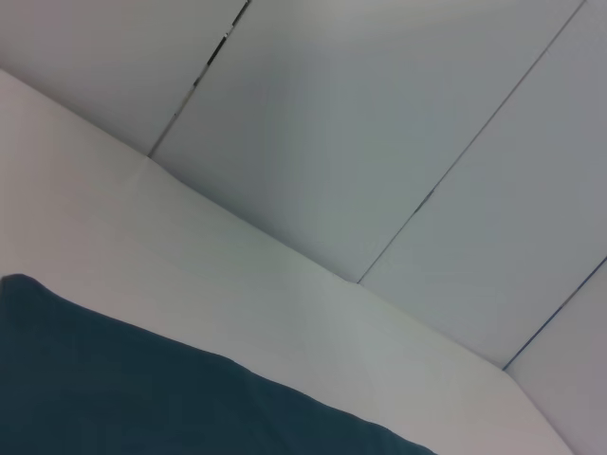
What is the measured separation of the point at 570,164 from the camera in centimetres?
96.0

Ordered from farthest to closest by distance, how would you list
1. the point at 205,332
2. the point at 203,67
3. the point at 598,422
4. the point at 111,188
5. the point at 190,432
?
1. the point at 598,422
2. the point at 203,67
3. the point at 111,188
4. the point at 205,332
5. the point at 190,432

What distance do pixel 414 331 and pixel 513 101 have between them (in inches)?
15.41

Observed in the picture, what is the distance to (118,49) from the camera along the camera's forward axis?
0.750 meters

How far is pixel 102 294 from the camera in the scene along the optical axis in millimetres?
459

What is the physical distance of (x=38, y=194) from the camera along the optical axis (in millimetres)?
530

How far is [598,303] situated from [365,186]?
1.638 ft

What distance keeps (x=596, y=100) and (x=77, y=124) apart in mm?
773

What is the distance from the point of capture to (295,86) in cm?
81.1

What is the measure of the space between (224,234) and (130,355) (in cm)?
35.4

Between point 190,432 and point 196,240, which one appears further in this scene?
point 196,240

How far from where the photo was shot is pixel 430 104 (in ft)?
2.826

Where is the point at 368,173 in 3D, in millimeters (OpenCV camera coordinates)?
(109, -89, 889)

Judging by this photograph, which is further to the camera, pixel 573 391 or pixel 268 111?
pixel 573 391

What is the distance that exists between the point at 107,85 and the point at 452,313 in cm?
68.3

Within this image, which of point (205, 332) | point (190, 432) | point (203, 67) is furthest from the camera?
point (203, 67)

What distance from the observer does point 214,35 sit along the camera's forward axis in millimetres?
767

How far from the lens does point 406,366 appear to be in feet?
2.559

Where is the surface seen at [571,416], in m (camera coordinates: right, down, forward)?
(0.465, 0.315, 0.991)

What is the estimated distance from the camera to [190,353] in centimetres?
46.4

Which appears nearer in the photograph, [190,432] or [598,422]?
[190,432]

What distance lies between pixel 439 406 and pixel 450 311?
32.5 cm

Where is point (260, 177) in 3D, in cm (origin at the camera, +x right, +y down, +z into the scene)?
(-5.5, -8.0, 85.5)
